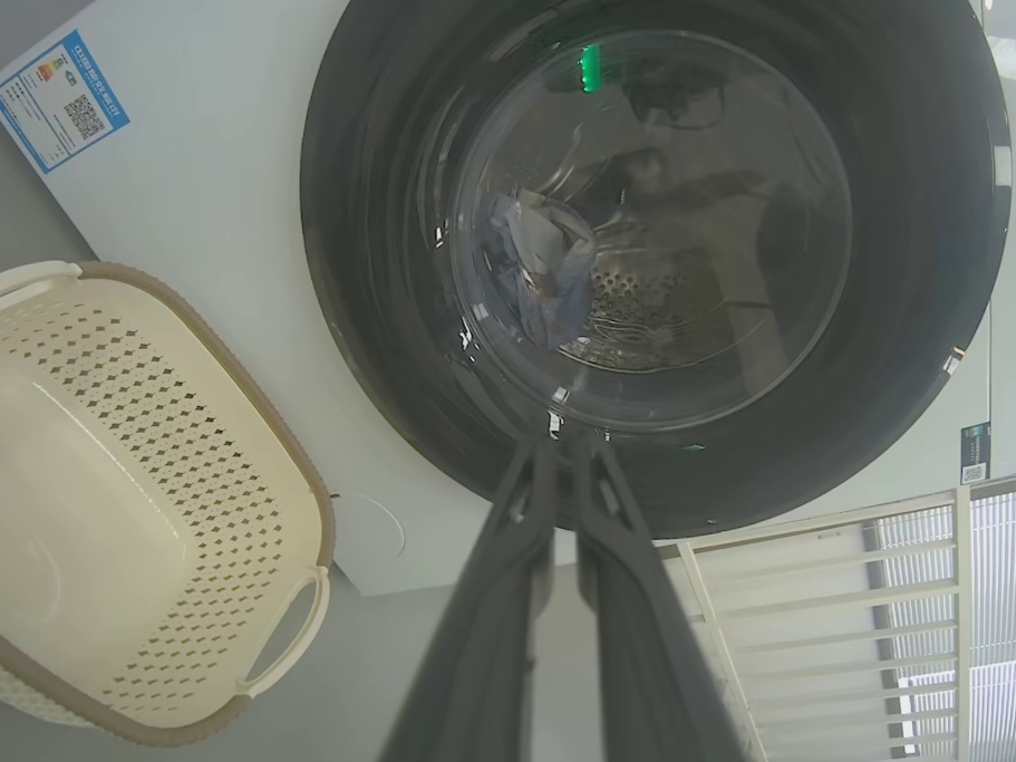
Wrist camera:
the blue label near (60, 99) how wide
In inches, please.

2.6 inches

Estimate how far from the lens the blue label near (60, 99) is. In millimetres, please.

368 millimetres

